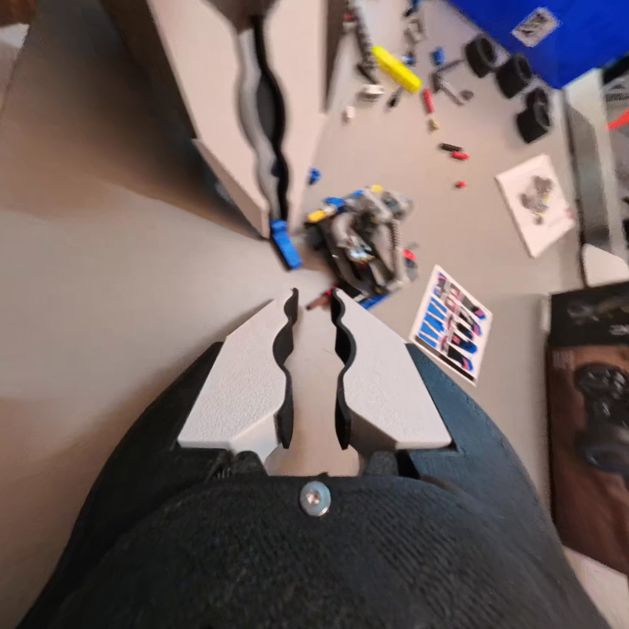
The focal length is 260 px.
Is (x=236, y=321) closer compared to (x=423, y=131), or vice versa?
(x=236, y=321)

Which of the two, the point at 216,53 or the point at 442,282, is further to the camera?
the point at 442,282

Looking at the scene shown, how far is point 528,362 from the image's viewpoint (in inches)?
11.09

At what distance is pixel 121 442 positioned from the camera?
0.065 m

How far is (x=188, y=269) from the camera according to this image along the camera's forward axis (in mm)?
148

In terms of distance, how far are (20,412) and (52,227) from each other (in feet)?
0.273

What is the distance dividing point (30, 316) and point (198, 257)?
7.6cm

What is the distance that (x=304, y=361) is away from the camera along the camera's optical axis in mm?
171

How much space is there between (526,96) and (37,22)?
0.506 m

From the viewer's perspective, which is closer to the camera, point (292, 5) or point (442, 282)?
point (292, 5)

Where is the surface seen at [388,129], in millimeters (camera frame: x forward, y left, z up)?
(236, -66, 165)

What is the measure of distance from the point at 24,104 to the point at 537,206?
46.8cm

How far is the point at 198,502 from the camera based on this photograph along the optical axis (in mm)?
49

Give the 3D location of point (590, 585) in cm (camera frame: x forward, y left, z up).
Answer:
(27.1, -28.3, -27.9)

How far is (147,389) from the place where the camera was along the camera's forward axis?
132 millimetres

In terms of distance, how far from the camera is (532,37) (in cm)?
34.4

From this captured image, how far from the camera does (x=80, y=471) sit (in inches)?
4.59

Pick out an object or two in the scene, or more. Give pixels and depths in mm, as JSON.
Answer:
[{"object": "blue box", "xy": [544, 27], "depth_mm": 332}, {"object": "dark box", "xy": [592, 408], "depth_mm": 251}]
